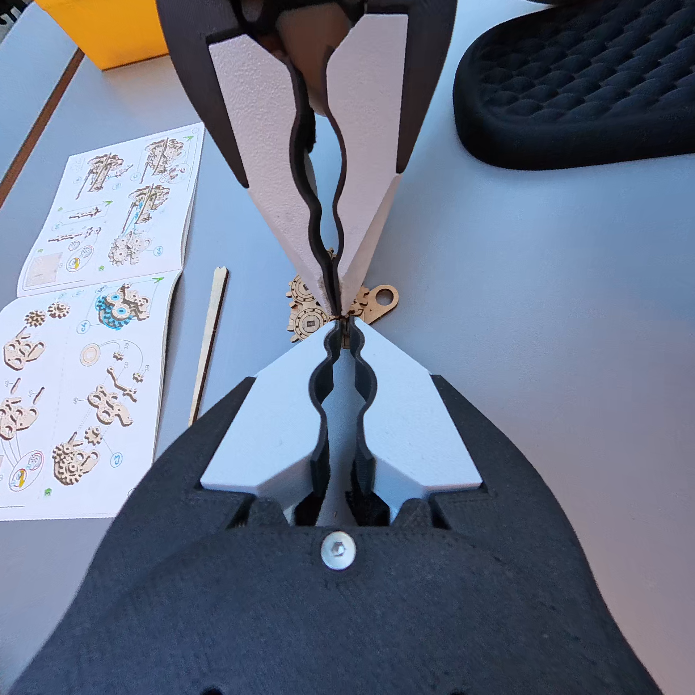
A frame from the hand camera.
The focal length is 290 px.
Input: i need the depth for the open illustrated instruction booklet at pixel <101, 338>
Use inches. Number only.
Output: 7.4
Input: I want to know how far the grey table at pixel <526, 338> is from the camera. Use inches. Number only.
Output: 5.8
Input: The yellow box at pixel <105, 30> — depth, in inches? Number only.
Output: 11.3
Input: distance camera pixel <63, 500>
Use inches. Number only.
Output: 6.4
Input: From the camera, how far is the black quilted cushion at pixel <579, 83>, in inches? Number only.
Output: 6.8
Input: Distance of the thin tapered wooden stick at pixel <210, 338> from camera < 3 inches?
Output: nope
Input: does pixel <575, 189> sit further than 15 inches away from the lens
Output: nope
